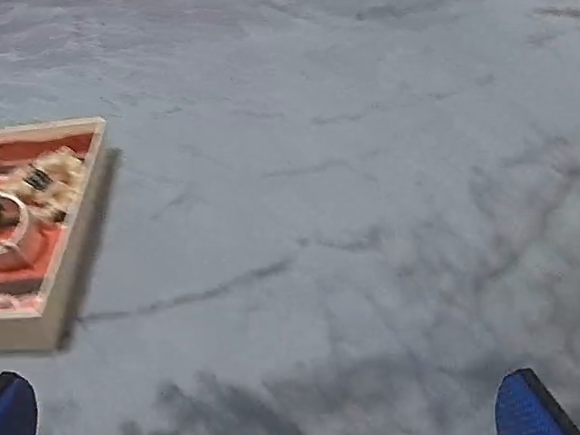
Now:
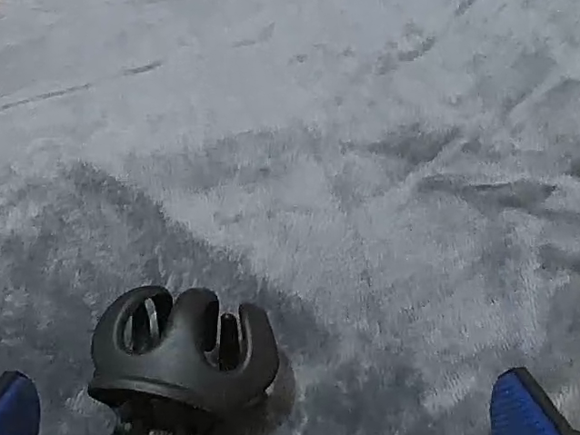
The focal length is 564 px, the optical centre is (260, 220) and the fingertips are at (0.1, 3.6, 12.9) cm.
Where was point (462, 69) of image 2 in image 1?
[539, 291]
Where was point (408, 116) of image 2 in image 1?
[493, 342]
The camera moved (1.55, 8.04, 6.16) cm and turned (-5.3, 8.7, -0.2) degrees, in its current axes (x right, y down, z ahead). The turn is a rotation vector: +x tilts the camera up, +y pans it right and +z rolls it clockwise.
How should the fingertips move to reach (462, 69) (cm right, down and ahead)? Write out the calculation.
Match in image 1: (539, 291)
Lens distortion: too large to triangulate
Depth by eye ≈ 23.8 cm
Right of the camera ≈ 9.2 cm
Down from the camera ≈ -6.9 cm
Offset = (right, down, depth) − fingertips = (9.2, -6.9, 23.8) − (0.1, 3.6, 12.9) = (9.1, -10.5, 10.9) cm
Between the fingers? no
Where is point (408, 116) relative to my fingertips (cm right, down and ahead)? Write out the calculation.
Match in image 1: (493, 342)
Lens distortion: too large to triangulate
Depth by eye ≈ 22.7 cm
Right of the camera ≈ 6.2 cm
Down from the camera ≈ -4.3 cm
Offset = (right, down, depth) − fingertips = (6.2, -4.3, 22.7) − (0.1, 3.6, 12.9) = (6.1, -7.9, 9.8) cm
Between the fingers? no
